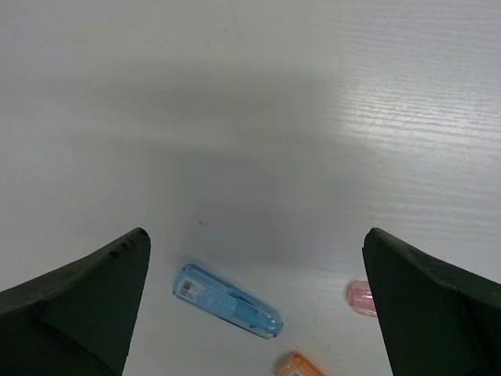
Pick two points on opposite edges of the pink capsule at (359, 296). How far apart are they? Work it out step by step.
True size ≈ 2.3 cm
Edges: (355, 280), (364, 314)
Size in the image = sqrt((364 - 355)^2 + (314 - 280)^2) = 35 px
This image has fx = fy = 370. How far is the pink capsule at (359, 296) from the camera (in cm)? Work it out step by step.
Depth = focal length * true size / size in the image = 370 * 2.3 / 35 = 24.3 cm
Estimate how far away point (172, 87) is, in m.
0.248
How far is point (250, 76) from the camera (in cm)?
23.9
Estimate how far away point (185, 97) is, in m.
0.248
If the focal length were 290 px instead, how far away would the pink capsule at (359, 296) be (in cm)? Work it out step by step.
Depth = focal length * true size / size in the image = 290 * 2.3 / 35 = 19.1 cm
